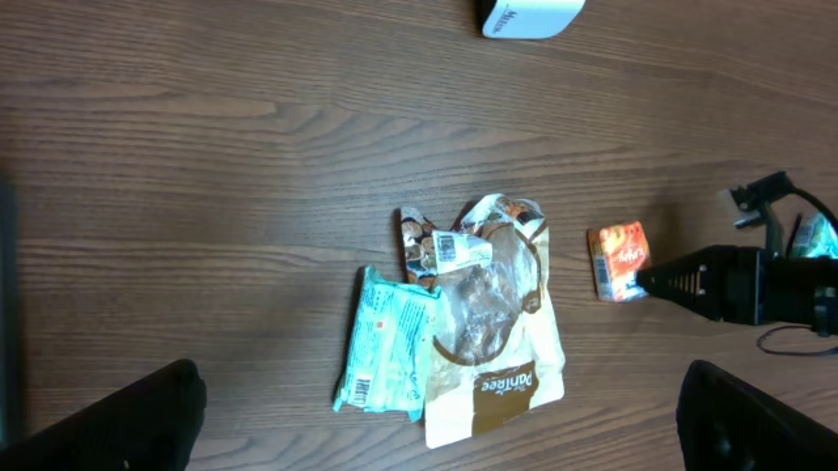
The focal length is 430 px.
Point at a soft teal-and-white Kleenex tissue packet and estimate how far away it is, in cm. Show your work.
Position in the image: (388, 361)
Opposite edges: (377, 411), (406, 284)
Apparent size = sqrt((406 - 377)^2 + (411 - 284)^2) = 130 px
Physical size ≈ 11.5 cm
Distance from the camera = focal length * physical size / apparent size = 430 * 11.5 / 130 = 38.0 cm
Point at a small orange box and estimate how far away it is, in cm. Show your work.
Position in the image: (618, 244)
Opposite edges: (615, 225), (628, 300)
Apparent size = sqrt((628 - 615)^2 + (300 - 225)^2) = 76 px
Physical size ≈ 7.7 cm
Distance from the camera = focal length * physical size / apparent size = 430 * 7.7 / 76 = 43.6 cm
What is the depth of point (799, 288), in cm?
33.6
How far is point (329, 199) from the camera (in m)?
0.374
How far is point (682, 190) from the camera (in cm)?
48.2
